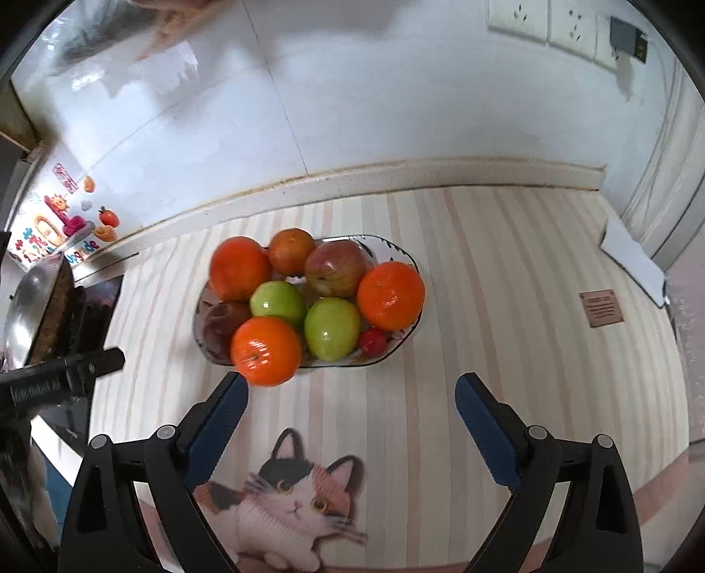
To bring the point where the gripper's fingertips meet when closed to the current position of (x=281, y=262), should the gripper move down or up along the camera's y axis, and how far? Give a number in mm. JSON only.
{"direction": "up", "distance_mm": 76}

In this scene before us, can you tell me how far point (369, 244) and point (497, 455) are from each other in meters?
0.272

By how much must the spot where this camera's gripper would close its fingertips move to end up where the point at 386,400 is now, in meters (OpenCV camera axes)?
(0.033, 0.061, 0.119)

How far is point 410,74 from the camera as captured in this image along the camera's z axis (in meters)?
0.238

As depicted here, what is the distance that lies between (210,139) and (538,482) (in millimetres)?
451

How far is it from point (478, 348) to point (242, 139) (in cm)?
39.6

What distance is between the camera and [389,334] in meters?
0.259

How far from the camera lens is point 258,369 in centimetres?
21.2

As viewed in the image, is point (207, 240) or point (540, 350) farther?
point (207, 240)

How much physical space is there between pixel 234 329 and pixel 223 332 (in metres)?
0.012

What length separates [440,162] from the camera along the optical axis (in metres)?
0.348

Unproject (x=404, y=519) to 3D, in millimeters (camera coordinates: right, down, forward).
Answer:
(49, 201, 186)

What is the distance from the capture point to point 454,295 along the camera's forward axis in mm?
288

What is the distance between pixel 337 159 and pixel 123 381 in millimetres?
487

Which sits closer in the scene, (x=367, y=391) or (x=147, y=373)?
(x=367, y=391)

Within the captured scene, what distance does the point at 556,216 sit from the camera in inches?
12.38

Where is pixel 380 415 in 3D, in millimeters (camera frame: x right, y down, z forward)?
(29, 111, 242)

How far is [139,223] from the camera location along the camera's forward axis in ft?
1.378

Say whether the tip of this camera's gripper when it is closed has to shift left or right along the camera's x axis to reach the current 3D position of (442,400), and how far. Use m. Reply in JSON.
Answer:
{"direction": "right", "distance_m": 0.087}

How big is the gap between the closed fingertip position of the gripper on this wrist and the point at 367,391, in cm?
13.9

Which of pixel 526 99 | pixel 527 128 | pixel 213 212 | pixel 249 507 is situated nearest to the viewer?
pixel 249 507

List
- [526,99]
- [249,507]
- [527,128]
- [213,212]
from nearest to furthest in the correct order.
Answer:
[249,507] < [526,99] < [527,128] < [213,212]

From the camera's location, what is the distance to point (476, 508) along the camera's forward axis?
17.5cm

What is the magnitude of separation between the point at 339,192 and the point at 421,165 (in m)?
0.130

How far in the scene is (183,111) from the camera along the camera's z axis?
25.1 cm

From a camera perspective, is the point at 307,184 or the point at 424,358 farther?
the point at 307,184

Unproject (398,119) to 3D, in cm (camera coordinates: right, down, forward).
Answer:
(6.3, -23.5, 29.6)
